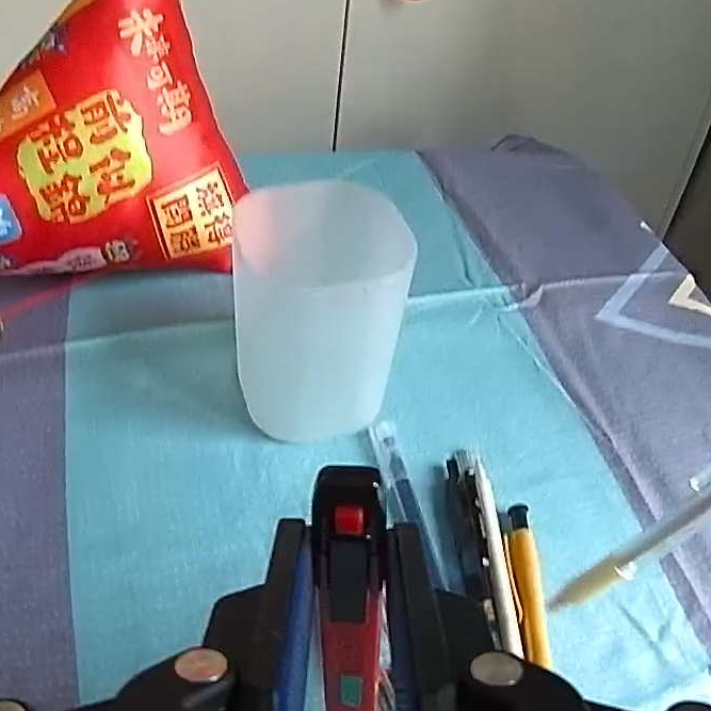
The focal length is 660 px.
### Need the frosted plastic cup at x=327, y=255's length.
approx. 4.4 inches

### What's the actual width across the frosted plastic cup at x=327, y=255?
approx. 2.6 inches

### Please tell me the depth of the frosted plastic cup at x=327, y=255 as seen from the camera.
approx. 11.0 inches

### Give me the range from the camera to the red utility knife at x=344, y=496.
approx. 4.4 inches

